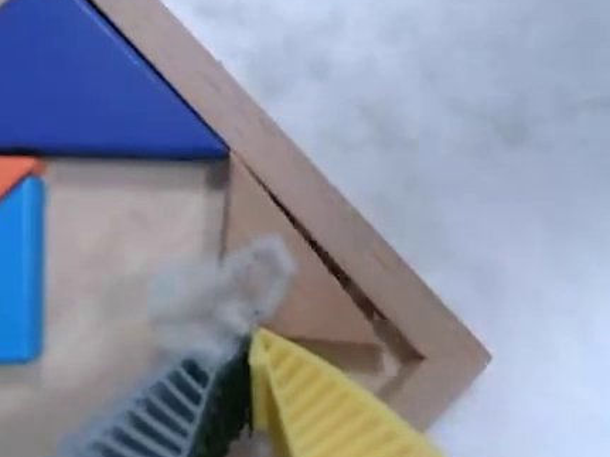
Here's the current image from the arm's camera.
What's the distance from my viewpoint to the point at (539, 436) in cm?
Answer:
About 13.5 cm.
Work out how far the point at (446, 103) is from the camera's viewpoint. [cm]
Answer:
About 13.5 cm.
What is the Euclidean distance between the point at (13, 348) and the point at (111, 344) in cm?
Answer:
About 1.8 cm.
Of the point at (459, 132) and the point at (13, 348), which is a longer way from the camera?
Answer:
The point at (459, 132).
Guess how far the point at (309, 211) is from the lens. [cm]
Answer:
About 12.2 cm.
